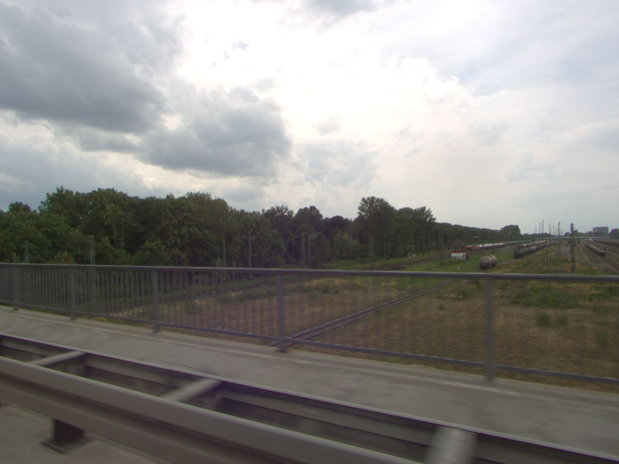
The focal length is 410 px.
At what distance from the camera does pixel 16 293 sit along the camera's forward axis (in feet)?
28.3

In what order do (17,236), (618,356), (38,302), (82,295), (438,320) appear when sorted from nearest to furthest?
1. (82,295)
2. (38,302)
3. (618,356)
4. (438,320)
5. (17,236)

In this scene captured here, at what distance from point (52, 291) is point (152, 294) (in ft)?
10.0

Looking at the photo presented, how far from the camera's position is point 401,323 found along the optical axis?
1968 inches

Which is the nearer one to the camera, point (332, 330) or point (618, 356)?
point (618, 356)

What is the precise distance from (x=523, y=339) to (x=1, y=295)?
144 feet

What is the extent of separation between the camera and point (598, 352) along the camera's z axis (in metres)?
37.4

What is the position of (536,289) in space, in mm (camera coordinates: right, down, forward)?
(39844, 9706, 75753)

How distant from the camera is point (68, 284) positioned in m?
7.59

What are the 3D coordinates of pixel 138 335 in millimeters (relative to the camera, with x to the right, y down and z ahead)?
(-18539, 10787, 43235)

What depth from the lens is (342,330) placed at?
4651 cm

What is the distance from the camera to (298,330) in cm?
4683

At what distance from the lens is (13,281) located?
8.73 meters

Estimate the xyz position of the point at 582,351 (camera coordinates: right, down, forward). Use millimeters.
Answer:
(23520, 9998, 37320)

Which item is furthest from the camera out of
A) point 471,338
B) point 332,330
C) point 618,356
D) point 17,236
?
point 17,236

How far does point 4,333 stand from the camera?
20.7 ft

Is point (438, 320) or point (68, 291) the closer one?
point (68, 291)

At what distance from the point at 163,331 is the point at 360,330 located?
22.3 meters

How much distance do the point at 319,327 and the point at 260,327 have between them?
7.15 meters

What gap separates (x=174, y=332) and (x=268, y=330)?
1064 cm

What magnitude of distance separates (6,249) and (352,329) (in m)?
65.3

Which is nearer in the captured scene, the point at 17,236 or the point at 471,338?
the point at 471,338

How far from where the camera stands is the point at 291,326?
48.7 meters
